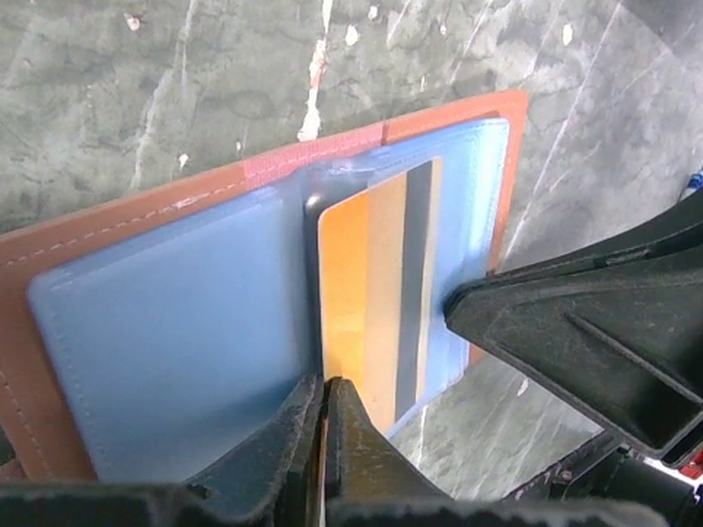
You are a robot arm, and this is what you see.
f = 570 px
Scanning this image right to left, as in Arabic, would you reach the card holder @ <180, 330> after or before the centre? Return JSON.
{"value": "after"}
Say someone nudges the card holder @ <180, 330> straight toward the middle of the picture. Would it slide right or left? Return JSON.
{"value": "right"}
